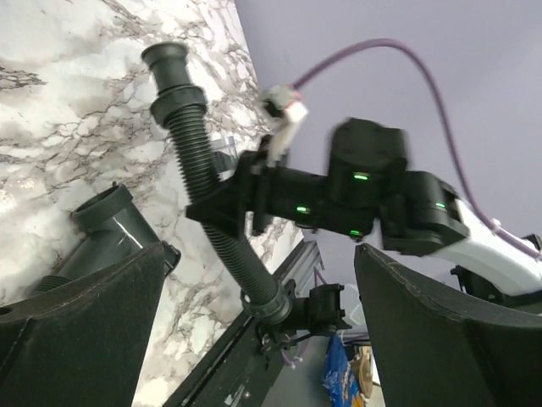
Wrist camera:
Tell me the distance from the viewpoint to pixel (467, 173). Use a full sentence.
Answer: The camera is separated from pixel (467, 173) by 0.743 m.
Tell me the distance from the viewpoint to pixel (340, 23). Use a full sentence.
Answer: The camera is separated from pixel (340, 23) by 0.763 m.
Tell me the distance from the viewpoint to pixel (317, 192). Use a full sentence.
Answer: The camera is separated from pixel (317, 192) by 0.335 m.
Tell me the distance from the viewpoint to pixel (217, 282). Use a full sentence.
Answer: The camera is separated from pixel (217, 282) by 0.523 m.
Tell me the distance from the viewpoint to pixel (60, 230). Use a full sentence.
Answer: The camera is separated from pixel (60, 230) by 0.320 m.
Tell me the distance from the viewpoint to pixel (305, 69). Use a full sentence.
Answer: The camera is separated from pixel (305, 69) by 0.819 m.
